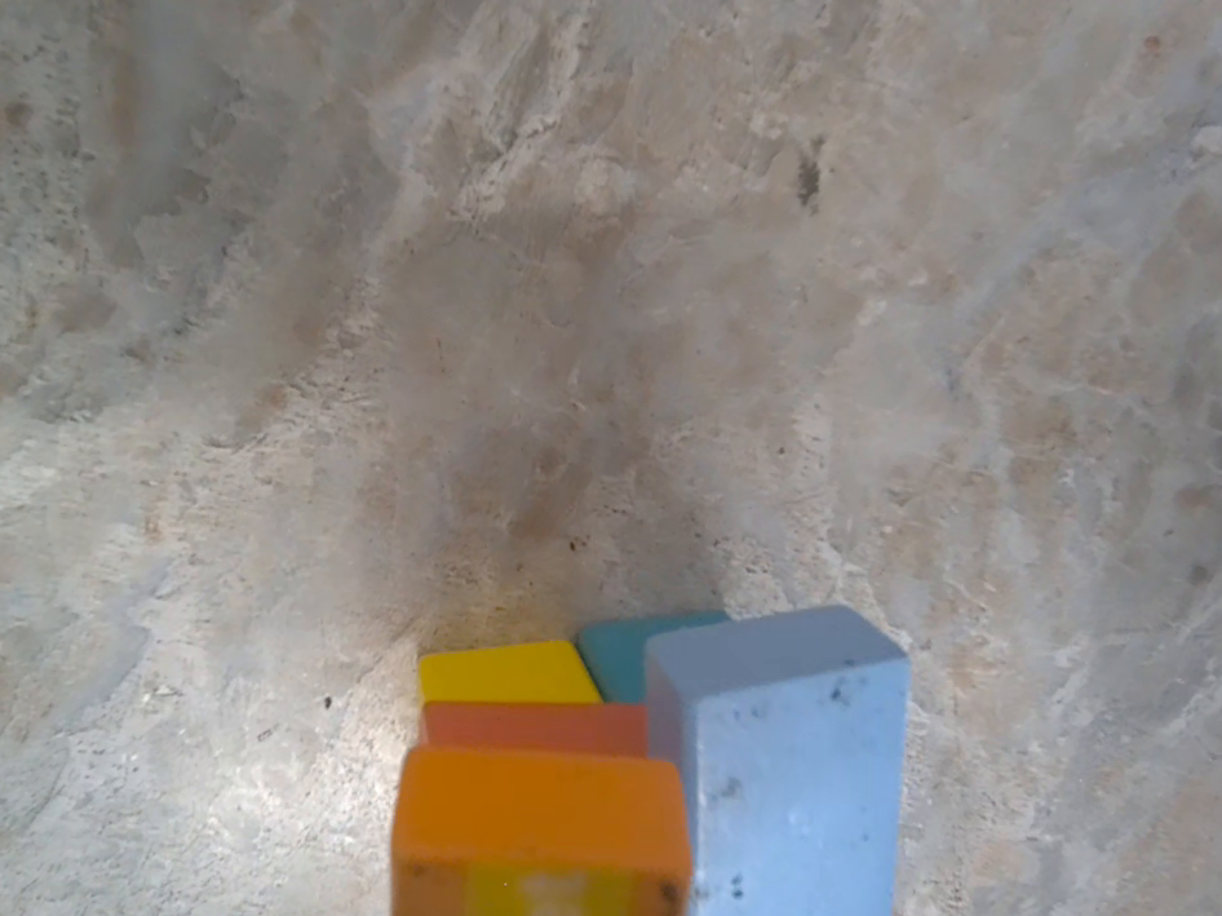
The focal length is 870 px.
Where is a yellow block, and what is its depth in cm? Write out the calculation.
Position in the image: (534, 671)
Opposite edges: (419, 670), (588, 671)
Apparent size = √((588 - 419)² + (671 - 670)²) = 169 px
Real size ≈ 3.0 cm
Depth = focal length × real size / apparent size = 870 × 3.0 / 169 = 15.4 cm
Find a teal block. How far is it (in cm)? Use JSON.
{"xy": [611, 644], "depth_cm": 15.7}
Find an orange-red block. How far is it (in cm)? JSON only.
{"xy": [543, 859], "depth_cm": 8.0}
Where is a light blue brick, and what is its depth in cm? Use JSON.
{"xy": [783, 693], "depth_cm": 10.2}
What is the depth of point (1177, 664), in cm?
19.3
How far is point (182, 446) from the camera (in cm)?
14.0
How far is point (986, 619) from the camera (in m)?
0.180
